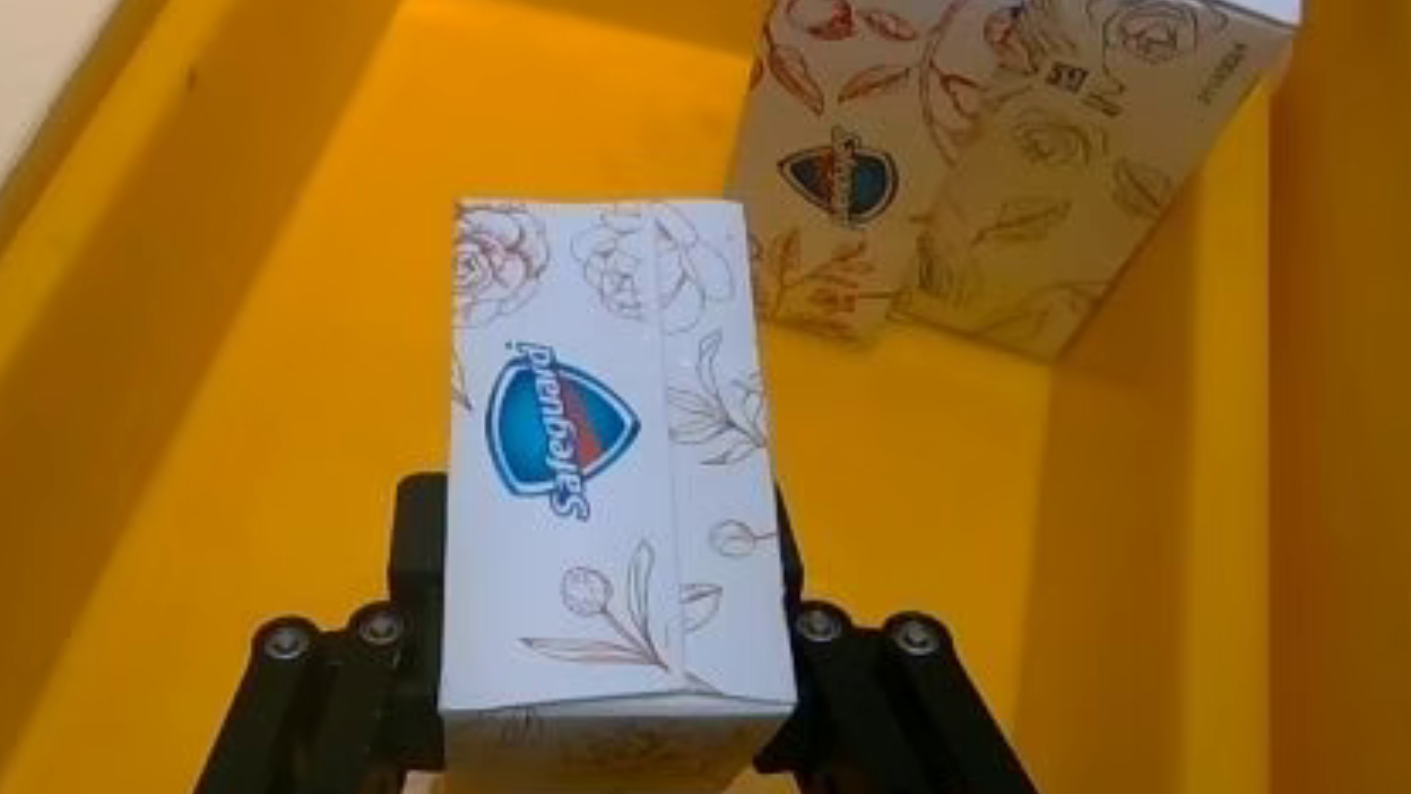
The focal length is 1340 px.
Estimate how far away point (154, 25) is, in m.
0.220
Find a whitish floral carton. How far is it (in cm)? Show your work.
Location: (615, 571)
Edges: (449, 497), (771, 497)
Size in pixels = 771 - 449 = 322 px
Physical size ≈ 3.5 cm
Depth = focal length × physical size / size in pixels = 1340 × 3.5 / 322 = 14.6 cm
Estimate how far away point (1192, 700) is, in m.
0.163
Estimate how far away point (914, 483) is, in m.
0.251
